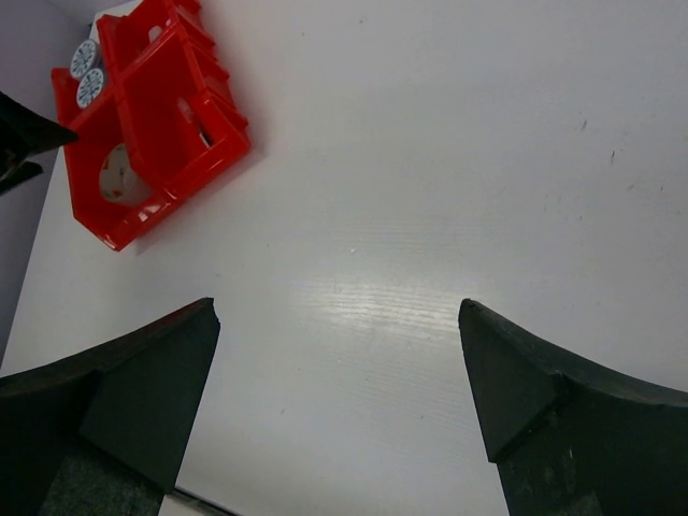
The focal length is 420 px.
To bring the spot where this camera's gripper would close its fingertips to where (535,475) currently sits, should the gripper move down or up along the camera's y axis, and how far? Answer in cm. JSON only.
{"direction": "down", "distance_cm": 2.6}

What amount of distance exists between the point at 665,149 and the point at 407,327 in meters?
0.249

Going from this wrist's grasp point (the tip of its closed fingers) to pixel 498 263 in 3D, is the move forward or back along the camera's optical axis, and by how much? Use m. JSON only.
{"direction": "forward", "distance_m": 0.211}

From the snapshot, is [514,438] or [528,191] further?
[528,191]

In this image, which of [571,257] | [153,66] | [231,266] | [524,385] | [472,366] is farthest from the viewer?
[153,66]

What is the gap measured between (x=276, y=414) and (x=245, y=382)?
0.052 meters

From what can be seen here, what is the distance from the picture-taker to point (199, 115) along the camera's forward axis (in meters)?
0.567

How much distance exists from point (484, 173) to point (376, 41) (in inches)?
8.13

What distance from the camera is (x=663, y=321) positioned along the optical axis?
0.981ft

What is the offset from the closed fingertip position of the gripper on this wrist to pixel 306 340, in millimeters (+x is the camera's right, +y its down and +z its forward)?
(-41, 67, 279)

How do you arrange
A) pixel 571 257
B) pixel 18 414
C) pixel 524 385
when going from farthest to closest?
pixel 571 257
pixel 524 385
pixel 18 414

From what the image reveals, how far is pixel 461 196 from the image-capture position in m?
0.387

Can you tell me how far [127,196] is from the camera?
0.546 metres

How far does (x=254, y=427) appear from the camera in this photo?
17.14 inches

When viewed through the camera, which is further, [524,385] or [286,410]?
[286,410]

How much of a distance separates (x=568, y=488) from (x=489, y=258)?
303mm

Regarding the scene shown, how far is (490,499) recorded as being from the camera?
1.066 feet

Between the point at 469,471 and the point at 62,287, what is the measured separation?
631mm

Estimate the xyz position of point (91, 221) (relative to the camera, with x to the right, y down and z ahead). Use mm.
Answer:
(-335, -42, 535)

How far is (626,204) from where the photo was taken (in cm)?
32.5

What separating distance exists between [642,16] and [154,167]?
510 mm

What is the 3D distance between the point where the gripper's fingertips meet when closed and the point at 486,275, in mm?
244

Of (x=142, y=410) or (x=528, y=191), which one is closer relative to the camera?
(x=142, y=410)

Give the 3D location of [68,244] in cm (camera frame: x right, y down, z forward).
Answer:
(-44.8, -1.6, 65.6)

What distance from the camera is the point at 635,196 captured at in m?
0.323

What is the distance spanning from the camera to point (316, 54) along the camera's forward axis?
503 millimetres

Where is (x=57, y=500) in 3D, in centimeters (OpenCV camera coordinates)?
(-5.2, 4.3, 7.3)
